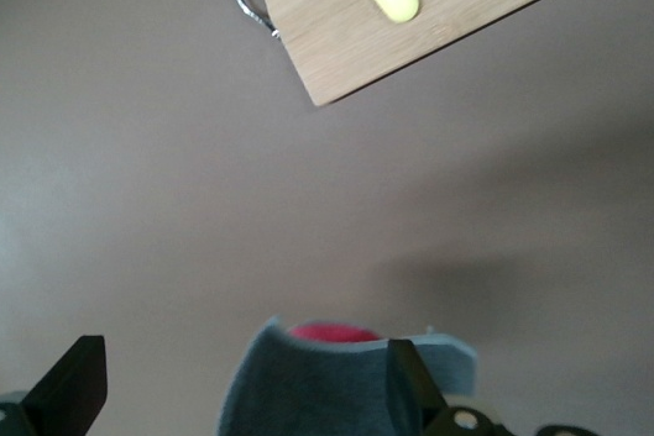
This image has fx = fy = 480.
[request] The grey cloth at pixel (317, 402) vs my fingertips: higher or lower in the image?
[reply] lower
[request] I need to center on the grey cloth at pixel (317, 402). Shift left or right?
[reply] right
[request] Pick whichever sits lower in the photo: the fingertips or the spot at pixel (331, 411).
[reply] the spot at pixel (331, 411)
